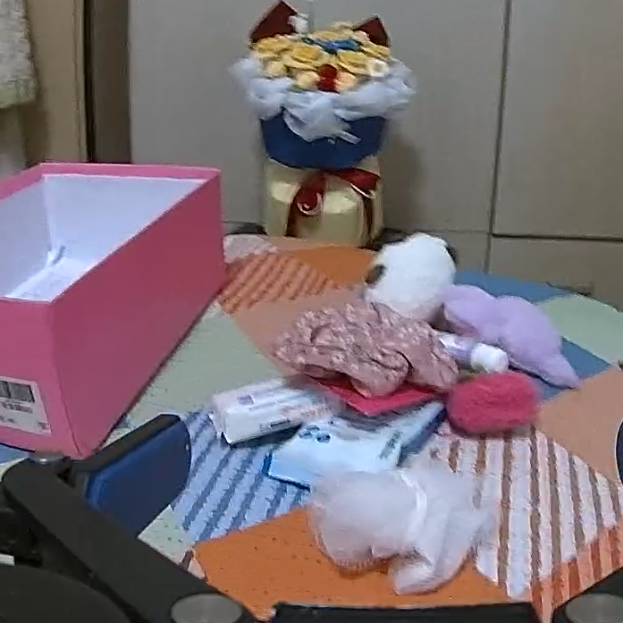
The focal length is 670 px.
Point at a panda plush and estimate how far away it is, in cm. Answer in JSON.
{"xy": [416, 269], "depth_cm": 54.1}
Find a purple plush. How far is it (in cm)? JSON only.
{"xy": [514, 327], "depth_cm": 51.1}
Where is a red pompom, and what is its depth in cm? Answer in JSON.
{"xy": [492, 403], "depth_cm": 41.3}
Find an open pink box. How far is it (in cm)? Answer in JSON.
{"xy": [98, 318], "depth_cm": 37.8}
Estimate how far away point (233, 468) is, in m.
0.39
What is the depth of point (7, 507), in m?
0.07
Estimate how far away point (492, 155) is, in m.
1.23
